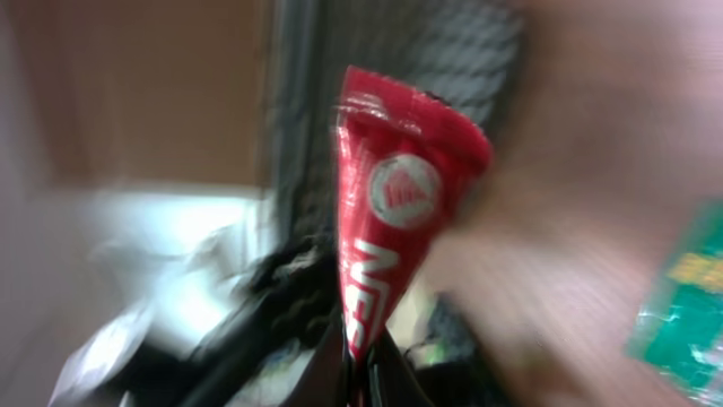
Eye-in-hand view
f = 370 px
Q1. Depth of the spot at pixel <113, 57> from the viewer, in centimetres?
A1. Its depth is about 68.5 centimetres.

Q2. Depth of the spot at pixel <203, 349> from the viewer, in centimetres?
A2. Its depth is about 31.0 centimetres.

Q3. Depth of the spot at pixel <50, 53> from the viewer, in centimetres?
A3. Its depth is about 66.6 centimetres.

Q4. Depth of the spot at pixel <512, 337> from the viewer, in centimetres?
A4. Its depth is about 43.9 centimetres.

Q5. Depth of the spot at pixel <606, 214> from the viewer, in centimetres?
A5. Its depth is about 32.8 centimetres.

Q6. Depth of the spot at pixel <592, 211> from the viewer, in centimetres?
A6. Its depth is about 34.0 centimetres.

